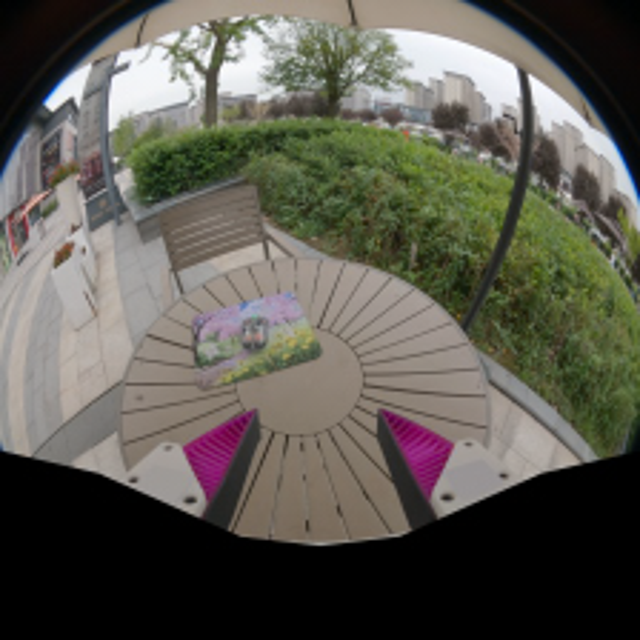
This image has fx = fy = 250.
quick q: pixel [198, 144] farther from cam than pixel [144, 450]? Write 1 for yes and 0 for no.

1

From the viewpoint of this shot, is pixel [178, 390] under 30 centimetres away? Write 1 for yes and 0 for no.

0

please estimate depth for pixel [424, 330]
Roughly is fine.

That's 58 centimetres.

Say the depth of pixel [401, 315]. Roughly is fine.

It's roughly 61 centimetres from the lens.

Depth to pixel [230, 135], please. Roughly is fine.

About 269 centimetres from the camera.

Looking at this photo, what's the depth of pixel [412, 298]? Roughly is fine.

Roughly 66 centimetres.

